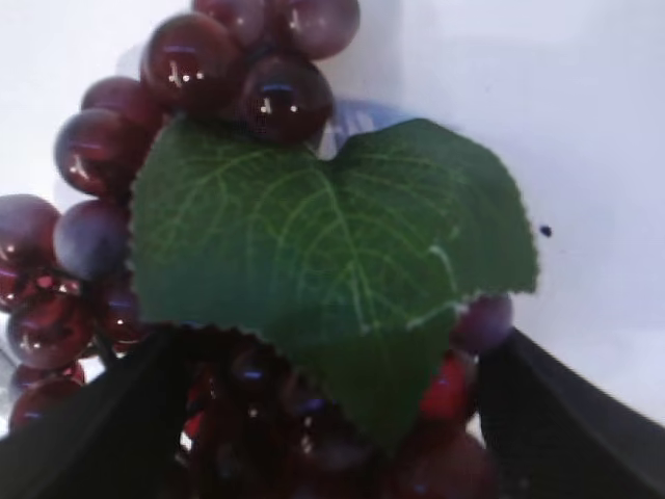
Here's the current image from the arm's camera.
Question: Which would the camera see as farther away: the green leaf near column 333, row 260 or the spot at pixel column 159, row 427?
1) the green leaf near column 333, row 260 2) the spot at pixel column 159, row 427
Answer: 2) the spot at pixel column 159, row 427

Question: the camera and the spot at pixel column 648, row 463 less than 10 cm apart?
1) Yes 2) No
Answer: 1) Yes

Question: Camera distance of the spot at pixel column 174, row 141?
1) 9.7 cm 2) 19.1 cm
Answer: 1) 9.7 cm

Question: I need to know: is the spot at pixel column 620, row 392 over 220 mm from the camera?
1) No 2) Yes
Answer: 1) No

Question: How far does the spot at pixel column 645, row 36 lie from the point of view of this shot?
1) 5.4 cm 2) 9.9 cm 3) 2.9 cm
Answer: 2) 9.9 cm

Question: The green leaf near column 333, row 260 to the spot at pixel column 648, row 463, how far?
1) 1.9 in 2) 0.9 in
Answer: 1) 1.9 in

